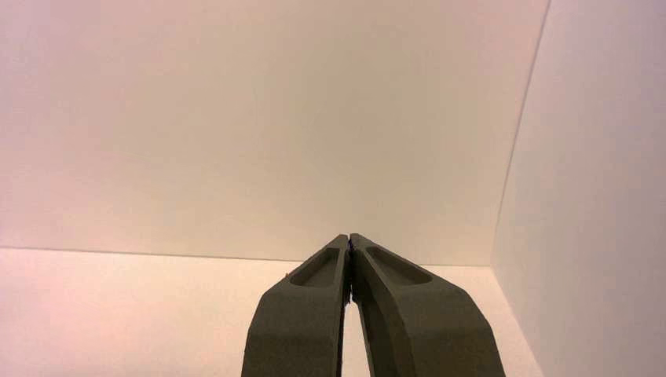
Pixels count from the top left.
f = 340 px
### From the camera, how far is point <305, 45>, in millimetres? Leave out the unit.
511

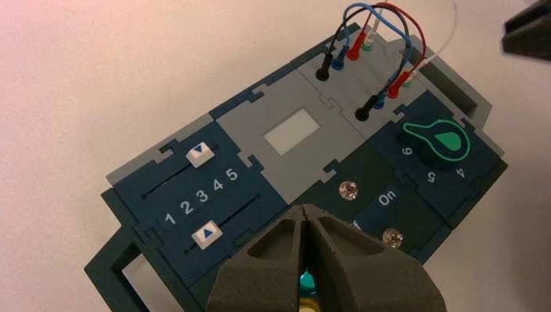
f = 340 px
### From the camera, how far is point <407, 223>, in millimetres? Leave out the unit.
286

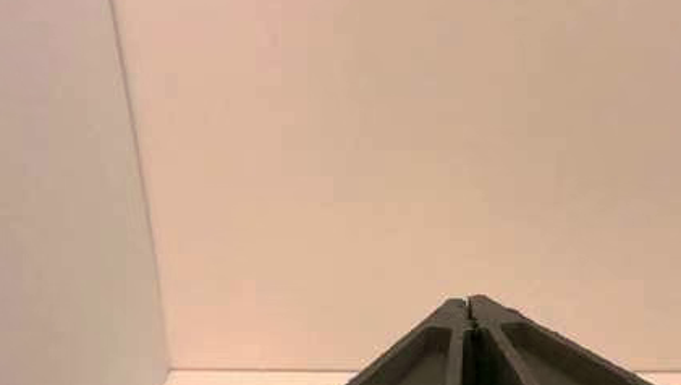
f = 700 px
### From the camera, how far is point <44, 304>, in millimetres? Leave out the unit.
523

